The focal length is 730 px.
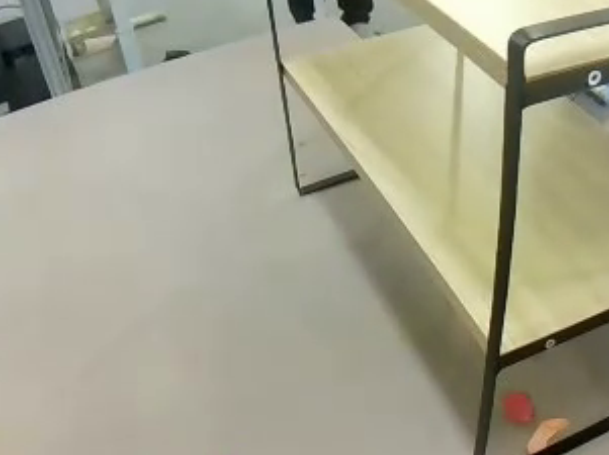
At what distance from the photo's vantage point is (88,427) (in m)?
0.602

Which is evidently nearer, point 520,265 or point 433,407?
point 520,265

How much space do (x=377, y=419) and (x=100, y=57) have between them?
2.693 meters

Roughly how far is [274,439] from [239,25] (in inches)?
108.22

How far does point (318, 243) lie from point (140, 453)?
11.02 inches

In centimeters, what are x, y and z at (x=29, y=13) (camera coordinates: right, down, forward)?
(-85.3, -67.7, 210.3)

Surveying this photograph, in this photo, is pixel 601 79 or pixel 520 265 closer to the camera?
pixel 601 79

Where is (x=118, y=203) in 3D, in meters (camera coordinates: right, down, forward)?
(-0.217, -0.029, 0.832)

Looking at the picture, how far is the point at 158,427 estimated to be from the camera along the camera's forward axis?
0.595 metres

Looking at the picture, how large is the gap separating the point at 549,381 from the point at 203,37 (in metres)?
2.725

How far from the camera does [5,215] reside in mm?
844

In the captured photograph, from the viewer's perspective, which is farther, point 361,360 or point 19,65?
point 19,65

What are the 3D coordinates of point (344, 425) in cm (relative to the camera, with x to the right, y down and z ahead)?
(3.3, 16.0, 57.5)

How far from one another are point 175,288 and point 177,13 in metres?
2.790

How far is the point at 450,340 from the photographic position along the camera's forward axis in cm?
62.7

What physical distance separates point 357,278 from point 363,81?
0.610 feet

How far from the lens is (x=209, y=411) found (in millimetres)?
600

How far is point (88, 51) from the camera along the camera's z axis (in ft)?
9.808

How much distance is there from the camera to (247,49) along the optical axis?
1.071 meters

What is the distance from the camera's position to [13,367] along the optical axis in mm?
663

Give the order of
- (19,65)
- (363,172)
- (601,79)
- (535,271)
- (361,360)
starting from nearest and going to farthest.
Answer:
(601,79) → (535,271) → (363,172) → (361,360) → (19,65)

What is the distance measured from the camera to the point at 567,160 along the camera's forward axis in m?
0.539

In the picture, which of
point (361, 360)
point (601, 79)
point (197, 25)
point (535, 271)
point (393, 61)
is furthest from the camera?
point (197, 25)
